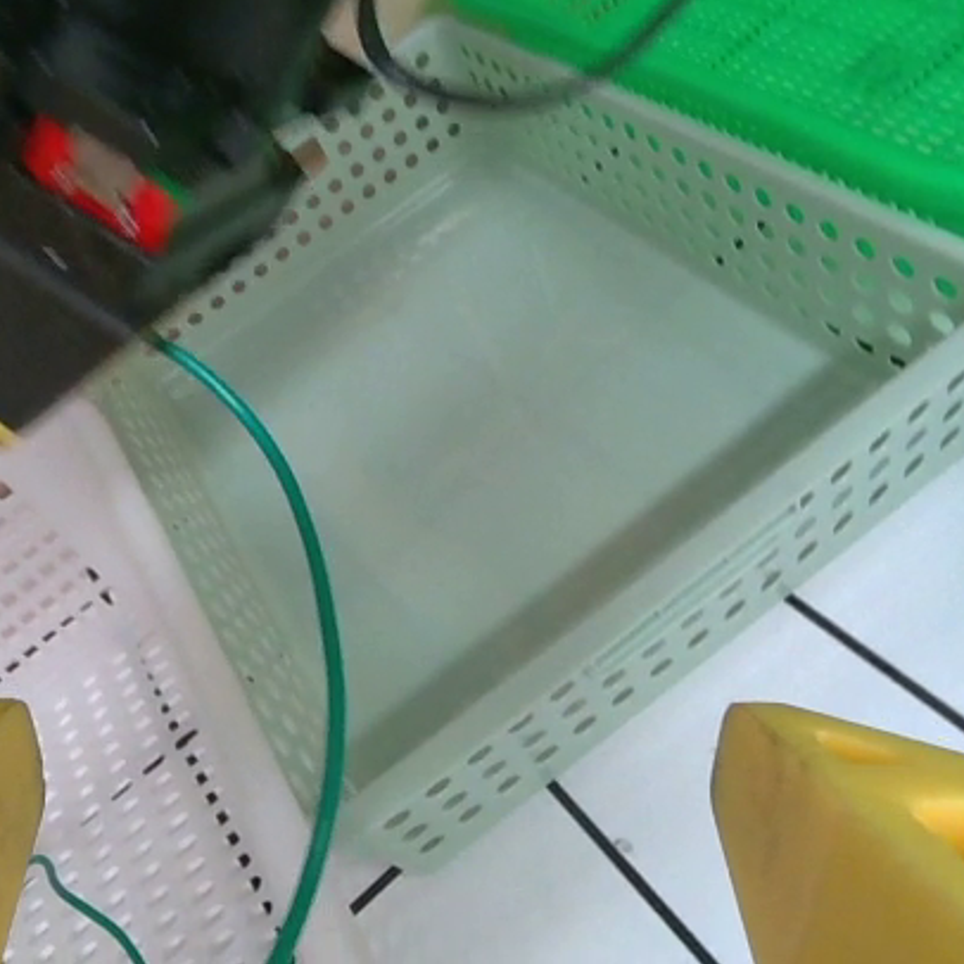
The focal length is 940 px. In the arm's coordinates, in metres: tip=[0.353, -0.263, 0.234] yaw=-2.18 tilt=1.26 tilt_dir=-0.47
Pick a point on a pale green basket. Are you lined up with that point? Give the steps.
Pale green basket: pixel (559, 423)
Going straight down, the gripper lands: below the picture
Error right in the picture ~ -0.006 m
Error up in the picture ~ 0.226 m
Picture right, in the arm's axes = (cos(yaw), sin(yaw)) = (cos(-2.18), sin(-2.18)) = (-0.572, -0.820)
Picture up, in the arm's axes = (-sin(yaw), cos(yaw)) = (0.820, -0.572)
Move = error right * picture right + error up * picture up = -0.006 * (-0.572, -0.820) + 0.226 * (0.820, -0.572) = (0.189, -0.124) m
Goal = tip + move = (0.353, -0.263) + (0.189, -0.124) = (0.542, -0.387) m
Distance to move = sqrt(0.189**2 + (-0.124)**2) = 0.226 m
Lined up (within 0.02 m)? 0.226 >= 0.02, so no
